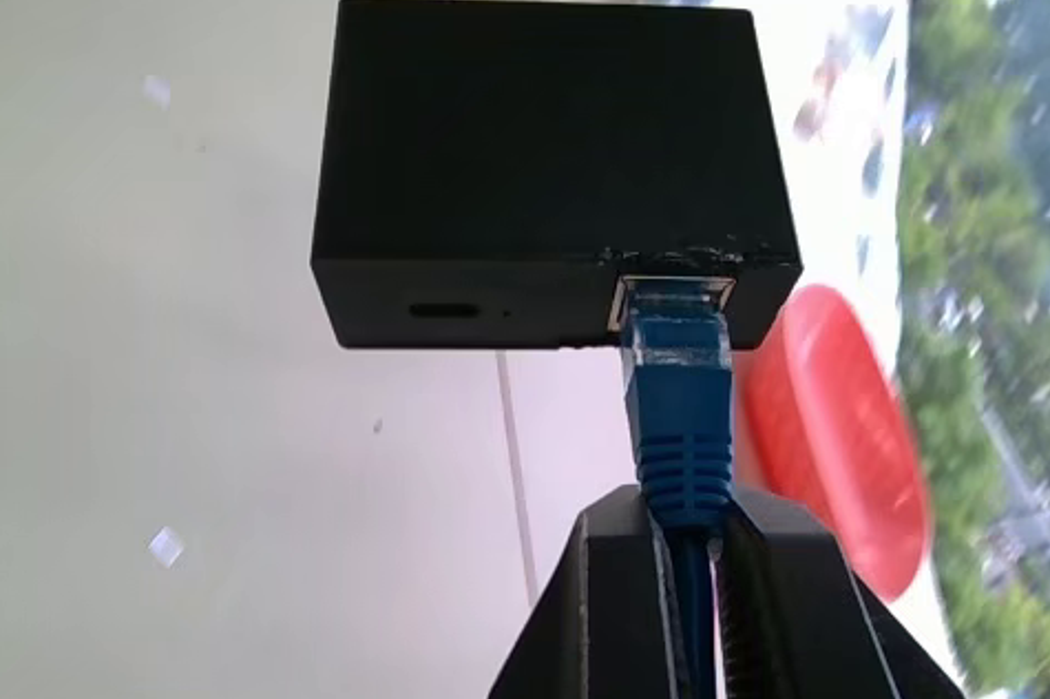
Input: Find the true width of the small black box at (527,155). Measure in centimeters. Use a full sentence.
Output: The real width of the small black box at (527,155) is roughly 5.7 cm.
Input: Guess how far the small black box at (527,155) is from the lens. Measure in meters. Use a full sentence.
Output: Seen from the camera, the small black box at (527,155) lies at a depth of 0.107 m.
